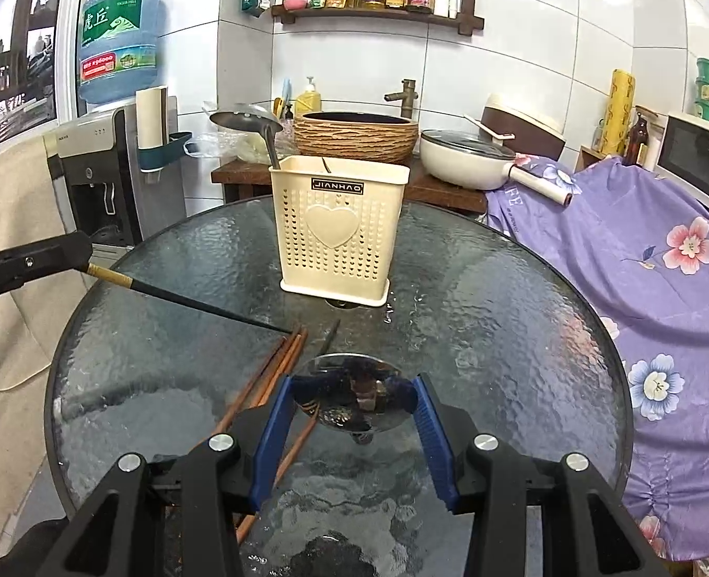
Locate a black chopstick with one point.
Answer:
(206, 305)

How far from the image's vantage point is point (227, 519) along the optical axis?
0.176 ft

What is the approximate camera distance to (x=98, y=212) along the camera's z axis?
788 mm

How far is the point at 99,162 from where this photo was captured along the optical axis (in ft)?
2.094

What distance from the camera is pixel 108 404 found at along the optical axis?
23.6 cm

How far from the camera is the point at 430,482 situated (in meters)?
0.217

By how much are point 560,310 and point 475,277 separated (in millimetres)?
147

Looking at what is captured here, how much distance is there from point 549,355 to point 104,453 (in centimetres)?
49.2

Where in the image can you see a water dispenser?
[107, 169]

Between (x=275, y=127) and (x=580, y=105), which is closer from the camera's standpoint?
(x=275, y=127)

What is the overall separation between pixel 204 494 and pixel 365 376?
0.223 feet

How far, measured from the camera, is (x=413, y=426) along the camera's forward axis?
0.854 ft

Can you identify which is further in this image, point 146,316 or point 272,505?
point 146,316

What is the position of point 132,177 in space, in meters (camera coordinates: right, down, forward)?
(-0.623, -0.319, 0.708)

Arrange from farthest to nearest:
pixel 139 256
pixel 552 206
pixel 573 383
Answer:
pixel 552 206 → pixel 139 256 → pixel 573 383

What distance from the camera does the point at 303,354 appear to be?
1.055 feet

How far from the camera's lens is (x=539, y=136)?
2.740 feet

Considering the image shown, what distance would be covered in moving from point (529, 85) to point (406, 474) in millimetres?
1336

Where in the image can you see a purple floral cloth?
(666,295)

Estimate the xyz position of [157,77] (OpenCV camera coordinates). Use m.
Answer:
(-0.641, -0.700, 0.734)

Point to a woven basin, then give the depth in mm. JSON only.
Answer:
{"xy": [355, 133], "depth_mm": 779}
